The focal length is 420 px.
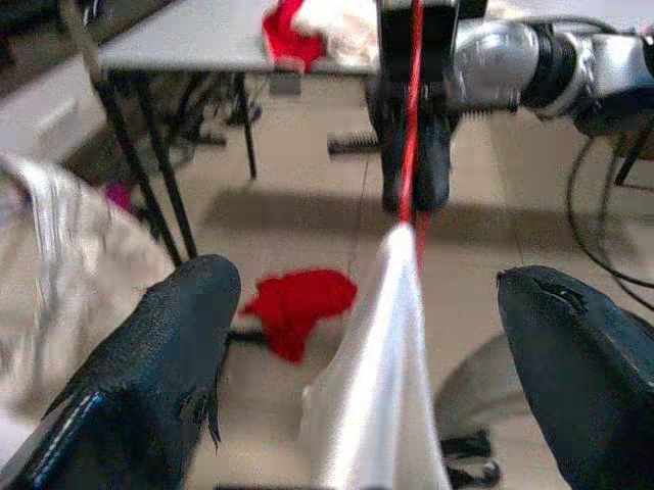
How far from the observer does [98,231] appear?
0.52 metres

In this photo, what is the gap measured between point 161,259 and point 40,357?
0.683ft

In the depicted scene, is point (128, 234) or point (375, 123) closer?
point (375, 123)

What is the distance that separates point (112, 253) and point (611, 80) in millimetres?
582

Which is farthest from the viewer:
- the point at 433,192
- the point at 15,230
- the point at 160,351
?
the point at 15,230

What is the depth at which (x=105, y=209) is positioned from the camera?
53.0 centimetres

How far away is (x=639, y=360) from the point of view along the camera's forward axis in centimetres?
6.0

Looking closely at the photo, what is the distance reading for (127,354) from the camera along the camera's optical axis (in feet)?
0.20

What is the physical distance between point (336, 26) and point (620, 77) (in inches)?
21.71

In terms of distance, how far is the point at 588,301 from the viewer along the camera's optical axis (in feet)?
0.24

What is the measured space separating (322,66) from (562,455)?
0.78 m

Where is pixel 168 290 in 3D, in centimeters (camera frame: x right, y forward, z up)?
(-3.0, 7.7, -0.8)

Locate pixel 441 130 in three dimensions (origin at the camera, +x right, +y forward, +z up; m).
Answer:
(0.071, 0.259, 0.075)

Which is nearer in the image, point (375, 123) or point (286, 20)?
point (375, 123)

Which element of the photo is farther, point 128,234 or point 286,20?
point 286,20

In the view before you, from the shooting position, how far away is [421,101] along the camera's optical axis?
26.0 cm

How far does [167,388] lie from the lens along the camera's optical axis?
0.06 metres

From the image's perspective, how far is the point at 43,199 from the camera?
1.436 ft

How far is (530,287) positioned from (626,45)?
1.178 feet

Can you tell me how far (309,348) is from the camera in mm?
1083

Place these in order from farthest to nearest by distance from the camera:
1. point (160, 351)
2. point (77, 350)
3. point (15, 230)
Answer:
1. point (77, 350)
2. point (15, 230)
3. point (160, 351)

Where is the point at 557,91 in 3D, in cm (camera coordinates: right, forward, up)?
(19.2, 34.3, 13.3)

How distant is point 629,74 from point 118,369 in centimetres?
41.5
